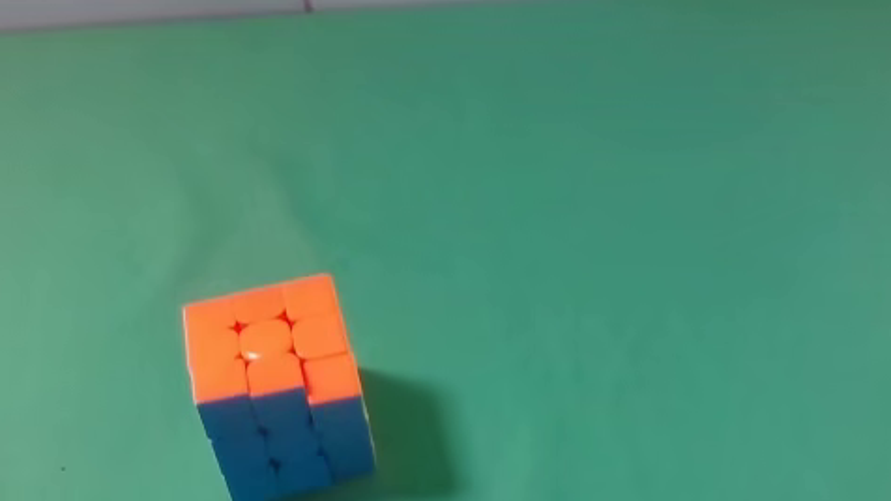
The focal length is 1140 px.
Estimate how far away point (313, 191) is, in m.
0.562
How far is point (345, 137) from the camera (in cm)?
58.8
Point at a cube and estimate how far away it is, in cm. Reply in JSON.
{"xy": [276, 382], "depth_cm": 40.2}
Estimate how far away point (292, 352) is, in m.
0.416
